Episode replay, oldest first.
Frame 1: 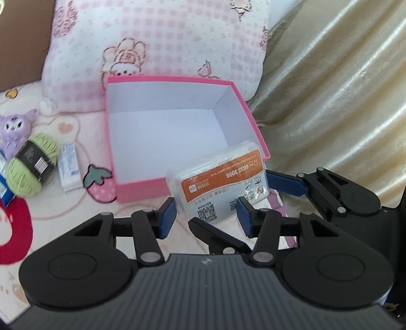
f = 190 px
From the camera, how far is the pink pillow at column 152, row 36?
approximately 33.7 cm
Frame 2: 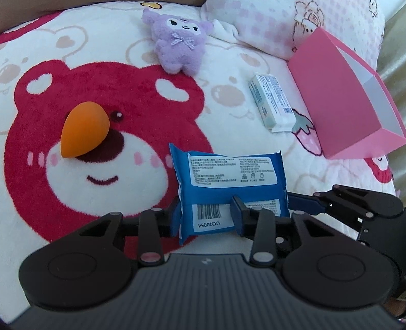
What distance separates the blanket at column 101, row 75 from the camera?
approximately 17.9 cm
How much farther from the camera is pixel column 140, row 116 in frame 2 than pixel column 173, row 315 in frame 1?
14.2 cm
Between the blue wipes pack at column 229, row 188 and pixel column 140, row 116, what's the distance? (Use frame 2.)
approximately 11.1 cm
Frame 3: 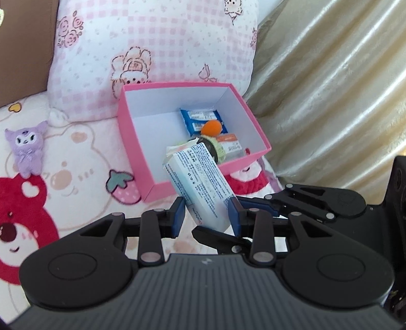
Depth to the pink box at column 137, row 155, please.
approximately 30.7 cm
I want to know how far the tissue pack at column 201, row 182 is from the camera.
approximately 15.9 cm
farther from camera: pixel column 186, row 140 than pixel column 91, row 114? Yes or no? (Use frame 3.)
yes
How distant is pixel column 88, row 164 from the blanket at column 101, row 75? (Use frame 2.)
approximately 10.7 cm
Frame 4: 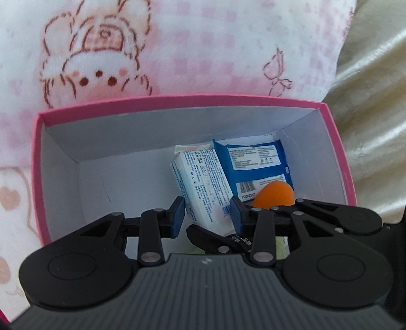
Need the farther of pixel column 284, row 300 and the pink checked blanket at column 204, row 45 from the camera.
the pink checked blanket at column 204, row 45
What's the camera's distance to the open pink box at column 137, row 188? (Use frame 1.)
approximately 26.1 cm
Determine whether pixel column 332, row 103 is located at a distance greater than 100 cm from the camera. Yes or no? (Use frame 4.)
no
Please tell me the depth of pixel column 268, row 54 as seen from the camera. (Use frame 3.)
approximately 68.5 cm
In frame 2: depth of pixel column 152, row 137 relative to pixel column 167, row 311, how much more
approximately 13.8 cm
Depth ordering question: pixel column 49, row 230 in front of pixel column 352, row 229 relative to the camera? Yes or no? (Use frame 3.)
no
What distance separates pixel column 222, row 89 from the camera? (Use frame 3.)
approximately 47.6 cm
